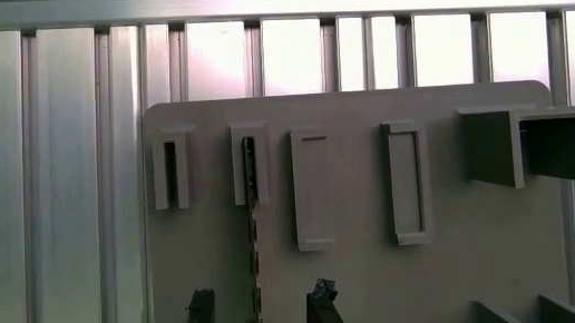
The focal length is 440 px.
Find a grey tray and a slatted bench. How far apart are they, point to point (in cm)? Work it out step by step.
Grey tray: pixel (495, 265), depth ≈ 21.9 cm
Slatted bench: pixel (6, 177), depth ≈ 22.8 cm
Gap in the image plane ≈ 25.4 cm
Depth gap = 22.8 - 21.9 = 0.9 cm
Total distance = sqrt(gap in the image plane^2 + depth gap^2) = sqrt(25.4^2 + 0.9^2) = 25.4 cm
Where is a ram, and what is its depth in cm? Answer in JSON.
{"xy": [252, 222], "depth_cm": 20.6}
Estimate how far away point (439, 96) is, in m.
0.223
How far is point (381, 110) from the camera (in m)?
0.223
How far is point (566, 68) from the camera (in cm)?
22.8
